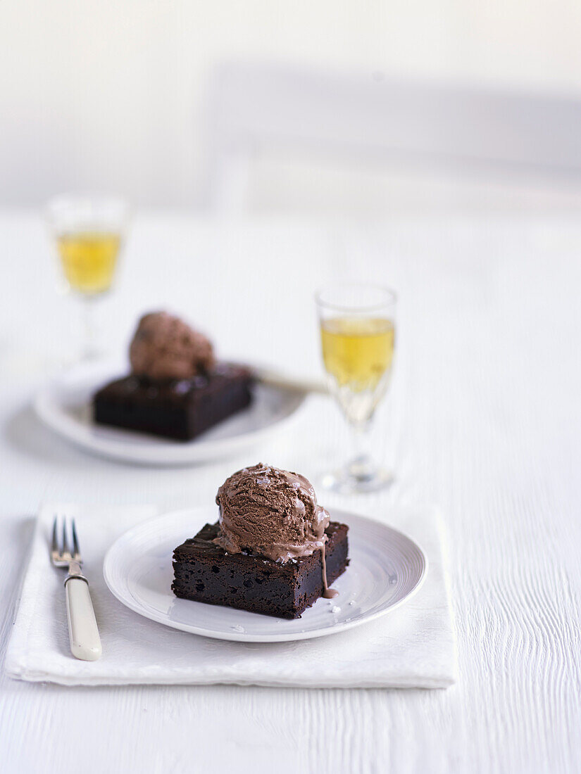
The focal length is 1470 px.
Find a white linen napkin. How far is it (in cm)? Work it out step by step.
Location: (225, 662)
Edge pixels: (17, 616), (454, 643)
Size in the image = √((454 − 17)² + (643 − 616)²) = 438 px
Real size ≈ 21.4 cm
Distance = focal length × real size ÷ size in the image = 1470 × 21.4 ÷ 438 = 71.8 cm
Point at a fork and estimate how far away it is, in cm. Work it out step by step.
Location: (77, 597)
Edge pixels: (55, 516), (91, 660)
Size in the image = √((91 − 55)² + (660 − 516)²) = 148 px
Real size ≈ 7.5 cm
Distance = focal length × real size ÷ size in the image = 1470 × 7.5 ÷ 148 = 74.5 cm
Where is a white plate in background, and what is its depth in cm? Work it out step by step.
Location: (153, 448)
Edge pixels: (37, 413), (277, 430)
Size in the image = √((277 − 37)² + (430 − 413)²) = 241 px
Real size ≈ 16.7 cm
Distance = focal length × real size ÷ size in the image = 1470 × 16.7 ÷ 241 = 101.9 cm
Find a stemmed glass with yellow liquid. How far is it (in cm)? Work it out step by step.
Location: (358, 371)
Edge pixels: (355, 284), (359, 490)
Size in the image = √((359 − 355)² + (490 − 284)²) = 206 px
Real size ≈ 13.4 cm
Distance = focal length × real size ÷ size in the image = 1470 × 13.4 ÷ 206 = 95.6 cm
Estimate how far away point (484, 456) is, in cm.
97.5
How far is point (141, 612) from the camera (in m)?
0.726
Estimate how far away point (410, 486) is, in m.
0.934
